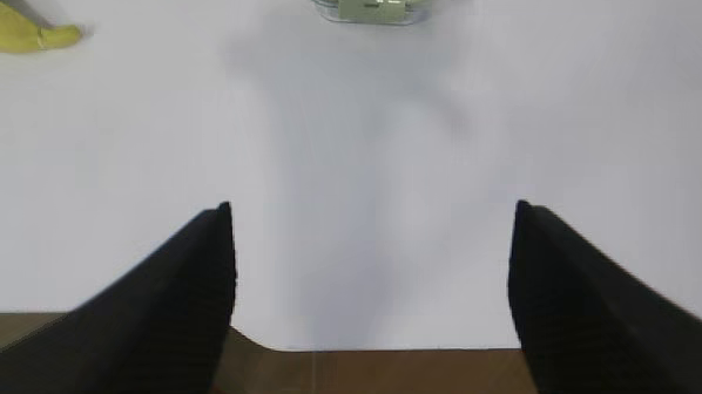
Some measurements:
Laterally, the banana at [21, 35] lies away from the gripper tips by 237 millimeters left.
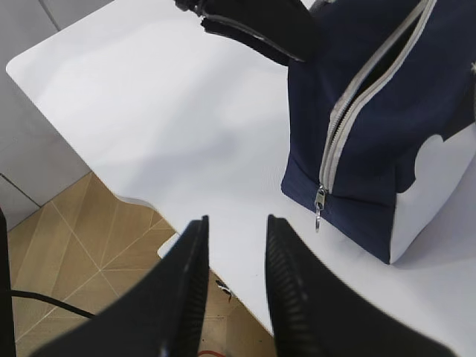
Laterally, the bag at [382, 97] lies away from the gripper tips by 98 millimeters right.
